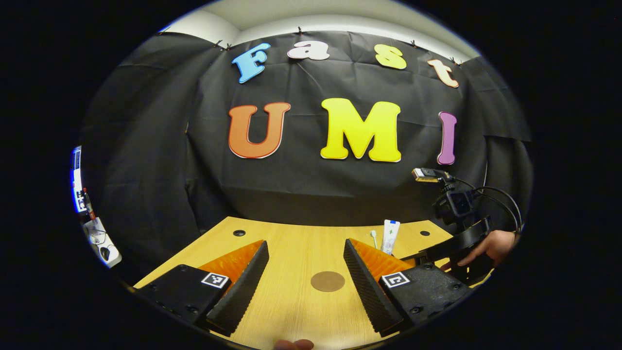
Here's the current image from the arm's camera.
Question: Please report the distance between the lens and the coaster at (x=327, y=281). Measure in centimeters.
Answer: 31.1 cm

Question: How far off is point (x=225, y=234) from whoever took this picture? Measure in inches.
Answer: 19.0 in

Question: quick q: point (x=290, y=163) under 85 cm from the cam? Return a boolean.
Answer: true

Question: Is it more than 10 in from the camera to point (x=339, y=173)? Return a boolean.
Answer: true

